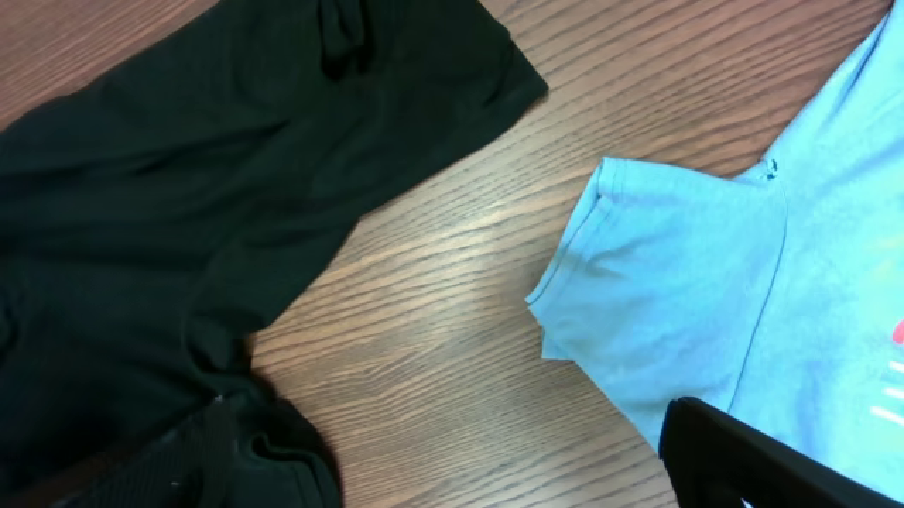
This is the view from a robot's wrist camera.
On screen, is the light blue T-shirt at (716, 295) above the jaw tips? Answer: Yes.
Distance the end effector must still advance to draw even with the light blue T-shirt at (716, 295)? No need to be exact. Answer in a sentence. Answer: Measured along the approach axis, the fingertips are short of the light blue T-shirt by 17 cm.
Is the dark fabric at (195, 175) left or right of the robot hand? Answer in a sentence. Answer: Aligning the TCP with the dark fabric at (195, 175) requires a shift to the left.
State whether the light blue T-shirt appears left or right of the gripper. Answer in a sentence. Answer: To line up with the light blue T-shirt, the gripper must shift right.
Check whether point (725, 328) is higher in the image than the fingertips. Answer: Yes.
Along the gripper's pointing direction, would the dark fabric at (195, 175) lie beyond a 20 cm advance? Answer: Yes
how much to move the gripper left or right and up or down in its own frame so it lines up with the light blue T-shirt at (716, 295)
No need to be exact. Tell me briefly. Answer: Shift 16 cm to the right and 7 cm down.
